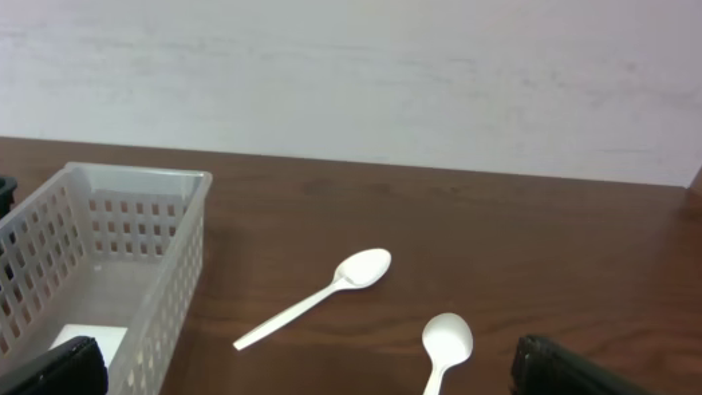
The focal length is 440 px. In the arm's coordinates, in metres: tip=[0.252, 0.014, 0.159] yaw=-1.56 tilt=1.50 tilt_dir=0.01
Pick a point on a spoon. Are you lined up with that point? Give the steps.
Spoon: pixel (359, 272)
Where the gripper would land if it went straight down: below the image
Offset right in the image ≈ 0.058 m
Offset up in the image ≈ 0.252 m
Image right, in the arm's axes = (cos(yaw), sin(yaw)) = (cos(-1.56), sin(-1.56)) = (0.011, -1.000)
Image up, in the arm's axes = (-sin(yaw), cos(yaw)) = (1.000, 0.011)
Move = offset right × image right + offset up × image up = 0.058 × (0.011, -1.000) + 0.252 × (1.000, 0.011) = (0.253, -0.055) m
New position = tip + move = (0.252, 0.014) + (0.253, -0.055) = (0.505, -0.041) m
Length of the move = √(0.253² + (-0.055)²) = 0.259 m
Lined up (within 0.02 m)? 0.259 ≥ 0.02, so no
